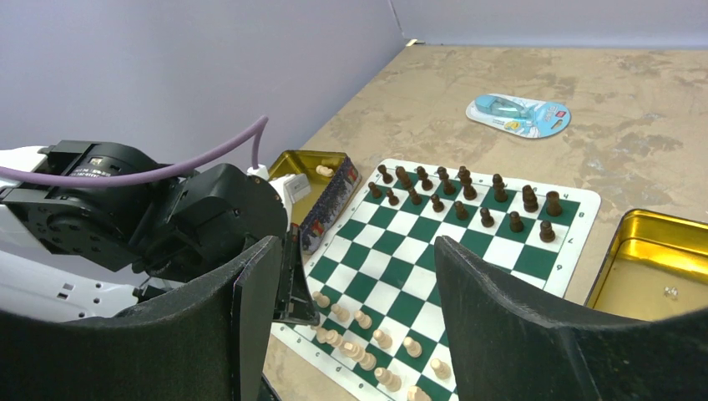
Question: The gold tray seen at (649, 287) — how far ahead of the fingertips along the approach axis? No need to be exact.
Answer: Approximately 7 cm

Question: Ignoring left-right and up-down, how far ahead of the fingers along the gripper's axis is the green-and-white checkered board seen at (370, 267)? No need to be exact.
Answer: Approximately 16 cm

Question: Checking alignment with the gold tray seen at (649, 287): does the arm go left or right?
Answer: Right

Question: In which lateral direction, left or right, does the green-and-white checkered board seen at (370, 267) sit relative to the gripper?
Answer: Right

